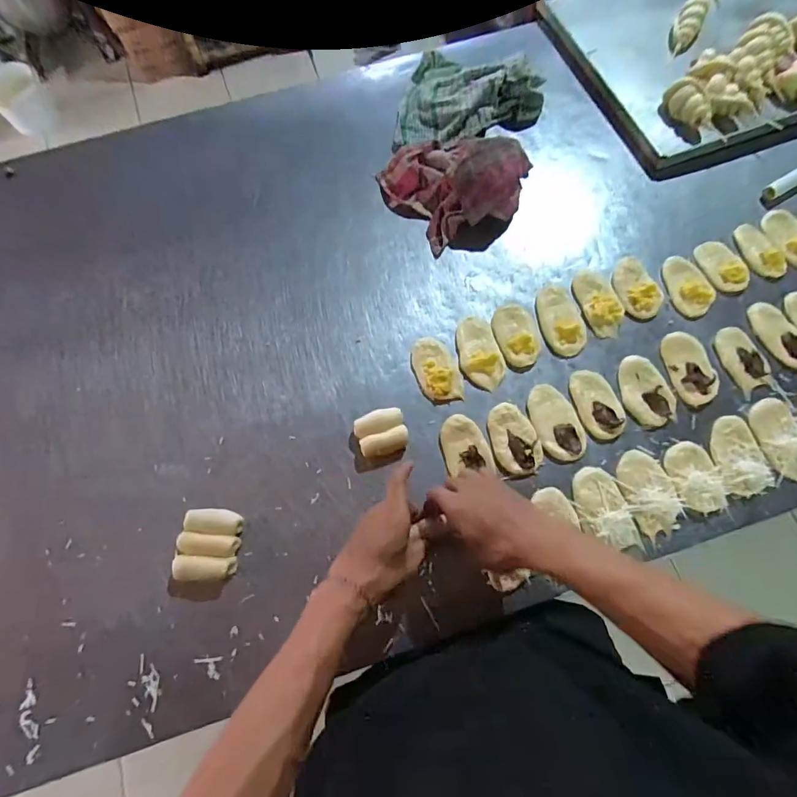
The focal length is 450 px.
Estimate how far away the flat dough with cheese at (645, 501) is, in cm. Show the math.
Edge pixels: (628, 451), (669, 534)
Actual size ≈ 11.0 cm
Apparent size = sqrt((669 - 628)^2 + (534 - 451)^2) = 93 px
Distance = focal length * actual size / apparent size = 450 * 11.0 / 93 = 53.2 cm
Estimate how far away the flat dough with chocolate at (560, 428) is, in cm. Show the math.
Edge pixels: (536, 385), (575, 462)
Actual size ≈ 10.9 cm
Apparent size = sqrt((575 - 536)^2 + (462 - 385)^2) = 86 px
Distance = focal length * actual size / apparent size = 450 * 10.9 / 86 = 57.0 cm
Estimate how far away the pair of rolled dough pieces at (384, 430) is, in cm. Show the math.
Edge pixels: (354, 436), (403, 416)
Actual size ≈ 6.7 cm
Apparent size = sqrt((403 - 354)^2 + (436 - 416)^2) = 53 px
Distance = focal length * actual size / apparent size = 450 * 6.7 / 53 = 56.9 cm
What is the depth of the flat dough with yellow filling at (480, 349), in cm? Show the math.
Edge pixels: (464, 319), (493, 390)
Actual size ≈ 10.3 cm
Apparent size = sqrt((493 - 464)^2 + (390 - 319)^2) = 77 px
Distance = focal length * actual size / apparent size = 450 * 10.3 / 77 = 60.2 cm
